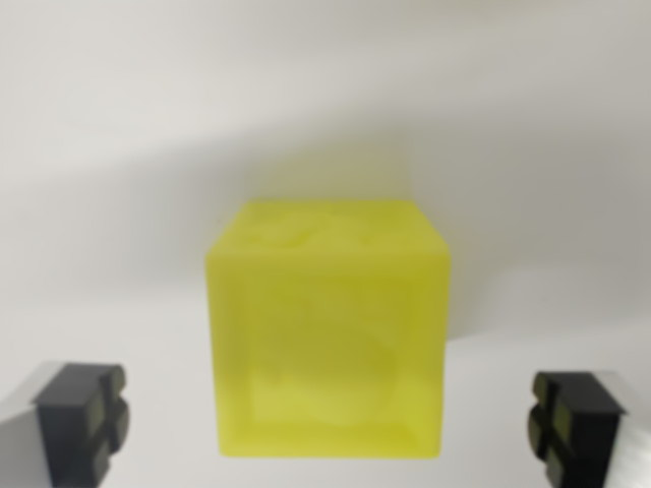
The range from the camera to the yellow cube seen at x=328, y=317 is 4.6 inches.
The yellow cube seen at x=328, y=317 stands 2.0 inches high.
